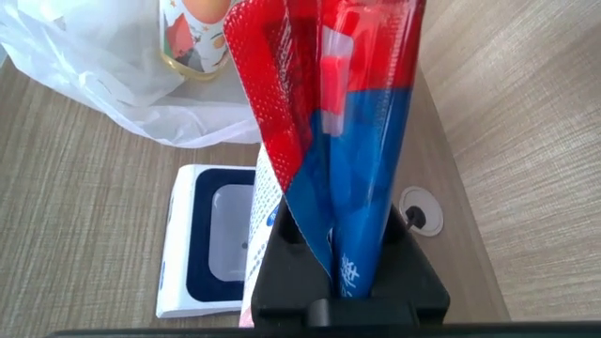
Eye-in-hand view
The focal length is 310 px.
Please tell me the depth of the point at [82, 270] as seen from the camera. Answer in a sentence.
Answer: The point at [82, 270] sits about 7.9 inches away.
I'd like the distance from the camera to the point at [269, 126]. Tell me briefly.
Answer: Roughly 2.5 inches.
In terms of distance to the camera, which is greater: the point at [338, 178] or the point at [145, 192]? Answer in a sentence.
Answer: The point at [145, 192] is the more distant one.
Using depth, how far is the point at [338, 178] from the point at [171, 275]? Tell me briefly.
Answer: Around 6.4 inches, point to point.
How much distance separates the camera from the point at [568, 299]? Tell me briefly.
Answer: Around 9.6 inches.
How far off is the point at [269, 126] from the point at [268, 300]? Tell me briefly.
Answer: Around 1.6 inches, point to point.
